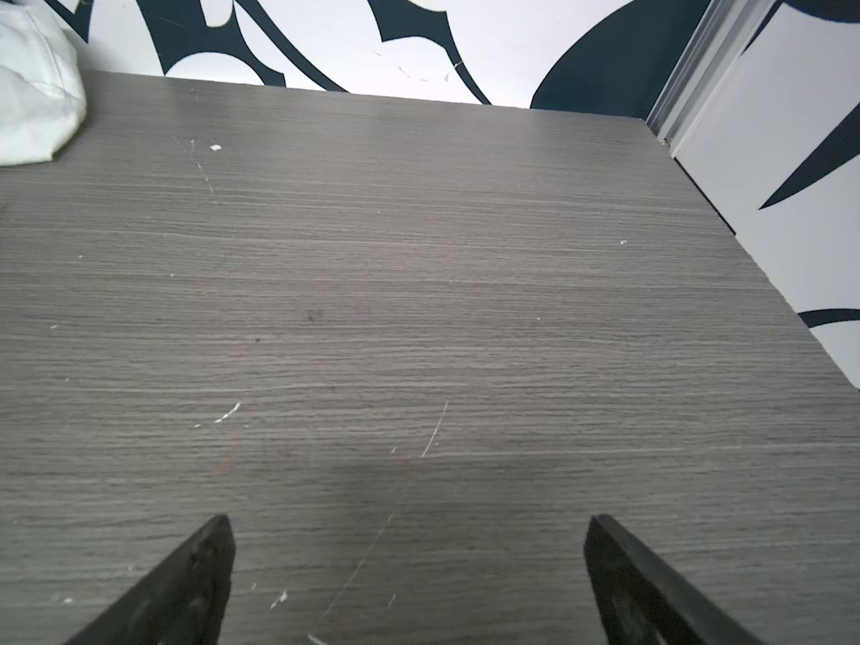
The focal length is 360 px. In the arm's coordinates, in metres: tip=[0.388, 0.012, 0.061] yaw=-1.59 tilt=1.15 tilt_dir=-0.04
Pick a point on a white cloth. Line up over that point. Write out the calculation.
White cloth: at (1, 81)
Going straight down, the gripper lands at: (403, 563)
Error right in the image ≈ -0.268 m
Error up in the image ≈ 0.247 m
Image right, in the arm's axes = (cos(yaw), sin(yaw)) = (cos(-1.59), sin(-1.59)) = (-0.019, -1.000)
Image up, in the arm's axes = (-sin(yaw), cos(yaw)) = (1.000, -0.019)
Move = error right × image right + error up × image up = -0.268 × (-0.019, -1.000) + 0.247 × (1.000, -0.019) = (0.252, 0.263) m
New position = tip + move = (0.388, 0.012) + (0.252, 0.263) = (0.640, 0.275) m
Length of the move = √(0.252² + 0.263²) = 0.364 m
Lined up to begin with (within 0.02 m)? 0.364 ≥ 0.02, so no
